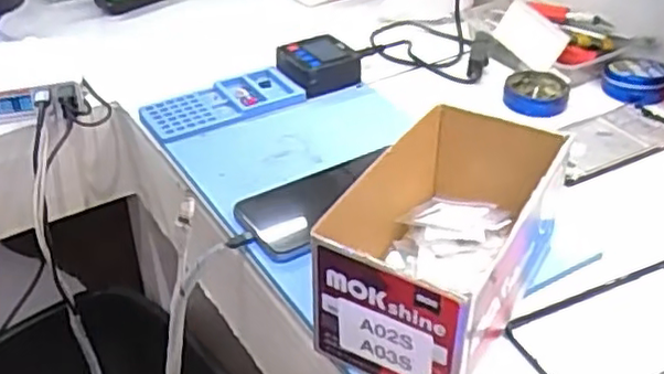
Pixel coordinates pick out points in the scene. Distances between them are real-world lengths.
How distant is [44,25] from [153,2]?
0.15 metres

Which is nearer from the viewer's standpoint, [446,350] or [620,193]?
[446,350]

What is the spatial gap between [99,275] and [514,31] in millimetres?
568

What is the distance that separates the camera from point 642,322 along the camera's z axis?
1.725 ft

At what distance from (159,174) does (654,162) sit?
0.45 meters

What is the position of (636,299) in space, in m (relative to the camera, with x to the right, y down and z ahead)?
(0.222, 0.082, 0.523)

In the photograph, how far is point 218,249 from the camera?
20.40 inches

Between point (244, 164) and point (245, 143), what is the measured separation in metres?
0.03

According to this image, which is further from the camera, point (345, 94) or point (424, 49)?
point (424, 49)

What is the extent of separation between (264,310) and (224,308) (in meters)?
0.07

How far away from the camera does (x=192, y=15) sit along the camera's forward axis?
0.91m

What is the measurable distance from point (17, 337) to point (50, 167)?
260 millimetres

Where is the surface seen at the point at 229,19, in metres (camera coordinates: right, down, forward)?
(-0.130, -0.214, 0.903)

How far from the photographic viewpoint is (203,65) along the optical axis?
0.96 metres

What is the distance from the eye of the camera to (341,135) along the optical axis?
2.127 feet

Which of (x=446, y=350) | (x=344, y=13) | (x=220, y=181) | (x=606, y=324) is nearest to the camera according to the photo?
(x=446, y=350)

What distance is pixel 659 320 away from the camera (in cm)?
52.5

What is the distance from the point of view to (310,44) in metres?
0.74

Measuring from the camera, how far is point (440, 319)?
0.37 metres

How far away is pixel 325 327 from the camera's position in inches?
16.85

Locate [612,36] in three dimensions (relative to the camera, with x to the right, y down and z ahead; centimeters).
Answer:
(30.4, -16.3, 77.0)

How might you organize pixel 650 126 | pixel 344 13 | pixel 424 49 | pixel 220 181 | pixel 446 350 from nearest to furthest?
pixel 446 350, pixel 220 181, pixel 650 126, pixel 424 49, pixel 344 13

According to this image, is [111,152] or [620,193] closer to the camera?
[620,193]
